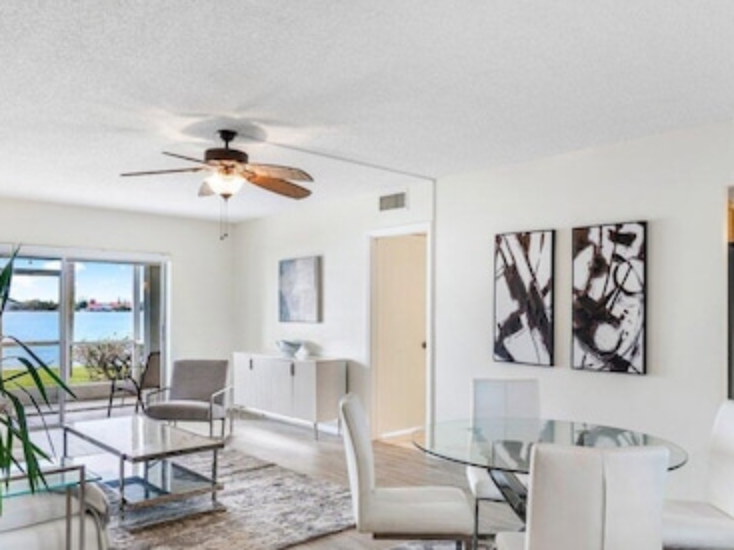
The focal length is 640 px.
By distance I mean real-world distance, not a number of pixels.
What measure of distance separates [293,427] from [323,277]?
5.54 feet

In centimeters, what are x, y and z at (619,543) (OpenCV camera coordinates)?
(79, 85, 199)

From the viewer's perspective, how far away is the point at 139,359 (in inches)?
308

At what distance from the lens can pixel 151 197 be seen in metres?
6.37

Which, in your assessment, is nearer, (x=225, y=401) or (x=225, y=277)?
(x=225, y=401)

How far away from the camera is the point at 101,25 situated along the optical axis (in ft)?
8.77

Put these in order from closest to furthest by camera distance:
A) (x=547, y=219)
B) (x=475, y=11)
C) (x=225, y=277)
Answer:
(x=475, y=11) < (x=547, y=219) < (x=225, y=277)

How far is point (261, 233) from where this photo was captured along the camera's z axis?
788 centimetres

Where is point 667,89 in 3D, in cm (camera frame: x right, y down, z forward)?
(157, -97, 346)

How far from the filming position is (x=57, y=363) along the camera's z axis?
701 cm

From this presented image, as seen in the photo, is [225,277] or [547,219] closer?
[547,219]

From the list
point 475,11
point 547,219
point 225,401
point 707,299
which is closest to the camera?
point 475,11

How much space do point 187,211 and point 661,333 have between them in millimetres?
5163

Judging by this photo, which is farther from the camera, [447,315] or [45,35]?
[447,315]

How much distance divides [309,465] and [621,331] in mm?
2661

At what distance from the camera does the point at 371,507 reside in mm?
2680

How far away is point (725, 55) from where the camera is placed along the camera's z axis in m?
3.04

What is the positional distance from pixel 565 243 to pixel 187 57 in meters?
2.99

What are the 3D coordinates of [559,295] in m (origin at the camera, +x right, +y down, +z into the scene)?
(1.40, 0.16, 4.74)

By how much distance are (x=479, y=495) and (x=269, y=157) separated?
296 cm

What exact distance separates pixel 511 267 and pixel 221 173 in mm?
2372

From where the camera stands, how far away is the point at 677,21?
2.69 meters

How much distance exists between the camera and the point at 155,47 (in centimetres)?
289
